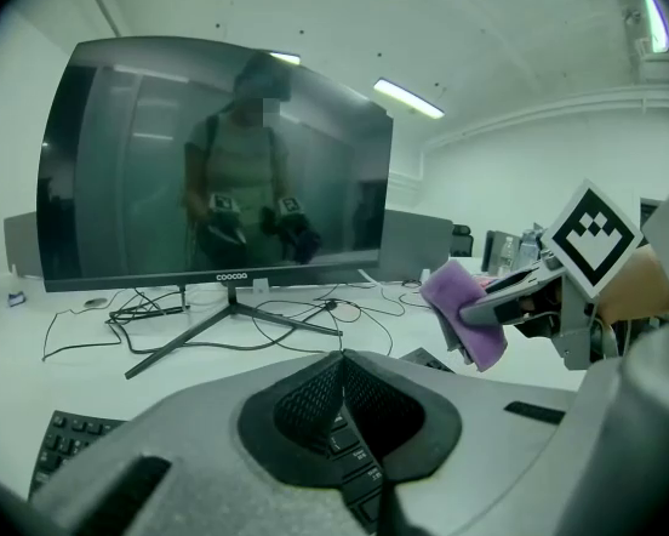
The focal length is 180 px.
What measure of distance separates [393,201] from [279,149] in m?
3.769

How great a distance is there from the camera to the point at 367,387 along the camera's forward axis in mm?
80

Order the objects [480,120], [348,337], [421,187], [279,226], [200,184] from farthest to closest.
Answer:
1. [421,187]
2. [480,120]
3. [348,337]
4. [279,226]
5. [200,184]

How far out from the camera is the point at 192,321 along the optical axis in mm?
297

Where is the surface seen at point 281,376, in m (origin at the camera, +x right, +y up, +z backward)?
(-0.024, -0.051, -0.077)

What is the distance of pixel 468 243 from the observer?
2546mm

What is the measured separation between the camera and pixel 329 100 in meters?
0.250

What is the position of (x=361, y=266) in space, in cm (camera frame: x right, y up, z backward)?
(5.9, 0.4, -39.6)

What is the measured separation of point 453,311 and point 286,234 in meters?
0.259

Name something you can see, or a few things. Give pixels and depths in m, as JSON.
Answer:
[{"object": "cloth", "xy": [484, 341], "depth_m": 0.171}]

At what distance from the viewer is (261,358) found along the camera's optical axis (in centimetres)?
24.0

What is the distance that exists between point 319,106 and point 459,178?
3.617 metres

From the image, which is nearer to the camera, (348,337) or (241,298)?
(348,337)

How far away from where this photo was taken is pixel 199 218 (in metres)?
0.206

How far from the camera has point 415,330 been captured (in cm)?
33.7

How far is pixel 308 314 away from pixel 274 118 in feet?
1.168

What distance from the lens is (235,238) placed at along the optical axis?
0.241m

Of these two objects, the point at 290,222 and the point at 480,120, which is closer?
the point at 290,222
